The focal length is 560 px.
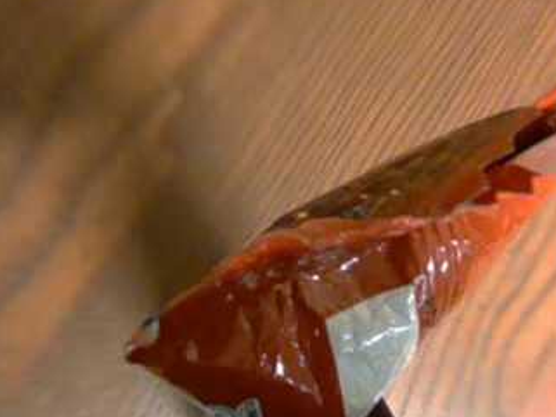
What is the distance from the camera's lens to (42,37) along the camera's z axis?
201 mm

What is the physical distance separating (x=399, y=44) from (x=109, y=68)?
0.121 metres

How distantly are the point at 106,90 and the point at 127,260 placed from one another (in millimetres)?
63

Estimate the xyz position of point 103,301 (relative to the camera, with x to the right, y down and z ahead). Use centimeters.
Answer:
(-6.2, 3.3, 20.3)

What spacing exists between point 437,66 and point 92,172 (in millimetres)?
152

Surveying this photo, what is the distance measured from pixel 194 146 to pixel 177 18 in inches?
1.97

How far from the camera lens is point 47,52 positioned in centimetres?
20.1

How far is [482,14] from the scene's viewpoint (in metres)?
0.252

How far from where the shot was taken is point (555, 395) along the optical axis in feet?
0.837

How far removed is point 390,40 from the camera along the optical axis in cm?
23.9

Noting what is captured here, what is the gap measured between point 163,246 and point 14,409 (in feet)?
0.238

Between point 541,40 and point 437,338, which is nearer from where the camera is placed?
point 437,338

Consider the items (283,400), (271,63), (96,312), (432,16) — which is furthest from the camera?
(432,16)

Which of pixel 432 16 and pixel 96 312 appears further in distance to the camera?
pixel 432 16

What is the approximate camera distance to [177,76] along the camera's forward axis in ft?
0.700

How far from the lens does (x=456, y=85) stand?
0.809ft

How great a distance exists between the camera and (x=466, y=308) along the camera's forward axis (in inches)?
9.67

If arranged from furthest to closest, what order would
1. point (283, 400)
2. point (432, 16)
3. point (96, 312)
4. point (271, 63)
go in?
point (432, 16) → point (271, 63) → point (96, 312) → point (283, 400)

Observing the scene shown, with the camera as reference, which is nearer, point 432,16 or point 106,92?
point 106,92

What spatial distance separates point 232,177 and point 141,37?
6.3 cm

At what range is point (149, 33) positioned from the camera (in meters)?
0.211

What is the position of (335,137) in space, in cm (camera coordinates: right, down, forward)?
(2.4, -2.9, 22.9)

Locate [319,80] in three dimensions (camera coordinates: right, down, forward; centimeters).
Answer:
(1.7, -5.3, 22.9)
